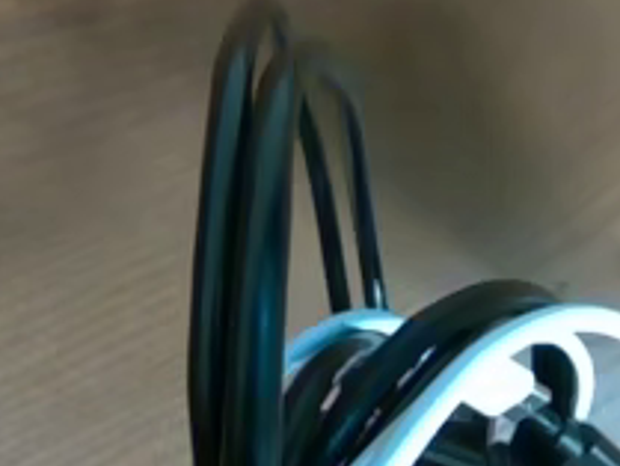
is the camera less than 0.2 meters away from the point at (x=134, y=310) No.
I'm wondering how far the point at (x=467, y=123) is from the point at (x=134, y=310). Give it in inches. 7.5
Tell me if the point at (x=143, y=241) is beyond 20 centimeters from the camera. Yes.
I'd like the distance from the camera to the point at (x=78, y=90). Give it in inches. 11.6
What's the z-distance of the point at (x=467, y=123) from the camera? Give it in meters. 0.434
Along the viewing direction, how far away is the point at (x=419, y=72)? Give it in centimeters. 41.1
